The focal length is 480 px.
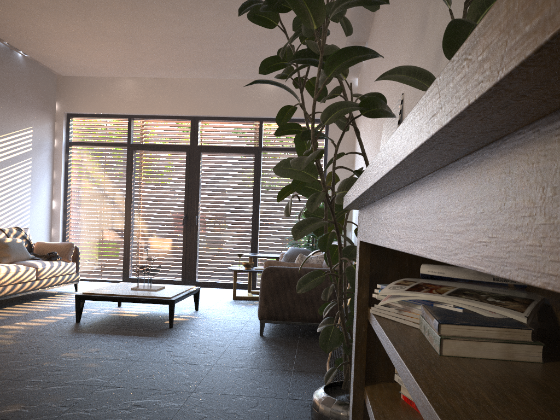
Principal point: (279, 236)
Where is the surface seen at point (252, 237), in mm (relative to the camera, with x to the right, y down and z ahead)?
(-468, 7, 8206)

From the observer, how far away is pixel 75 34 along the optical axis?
617 centimetres

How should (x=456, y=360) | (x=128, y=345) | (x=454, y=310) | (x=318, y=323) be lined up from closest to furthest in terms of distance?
(x=456, y=360), (x=454, y=310), (x=128, y=345), (x=318, y=323)

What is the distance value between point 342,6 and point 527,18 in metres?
1.63

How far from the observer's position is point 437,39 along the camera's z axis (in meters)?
2.36

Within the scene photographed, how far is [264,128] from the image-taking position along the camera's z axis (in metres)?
8.24

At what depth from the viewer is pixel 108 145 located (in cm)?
840

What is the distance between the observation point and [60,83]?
834 cm

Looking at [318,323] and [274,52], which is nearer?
[318,323]

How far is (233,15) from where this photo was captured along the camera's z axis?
17.8 ft

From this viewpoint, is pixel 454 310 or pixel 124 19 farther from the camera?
pixel 124 19

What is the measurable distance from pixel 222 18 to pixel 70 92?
13.4ft

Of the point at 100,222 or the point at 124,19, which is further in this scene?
the point at 100,222

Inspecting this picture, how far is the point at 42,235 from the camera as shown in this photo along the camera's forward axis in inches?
320

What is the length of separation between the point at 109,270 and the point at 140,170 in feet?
5.99

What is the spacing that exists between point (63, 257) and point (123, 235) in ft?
5.30

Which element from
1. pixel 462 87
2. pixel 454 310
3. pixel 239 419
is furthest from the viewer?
pixel 239 419

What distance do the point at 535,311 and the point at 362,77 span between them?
21.4 feet

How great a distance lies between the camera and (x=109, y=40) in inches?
248

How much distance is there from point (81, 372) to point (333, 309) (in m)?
2.30

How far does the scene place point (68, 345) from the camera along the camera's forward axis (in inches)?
160

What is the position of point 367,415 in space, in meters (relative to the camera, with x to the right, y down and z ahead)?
(0.26, 0.54, 1.46)

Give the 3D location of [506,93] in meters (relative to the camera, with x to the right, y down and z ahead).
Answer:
(0.11, -0.07, 0.23)
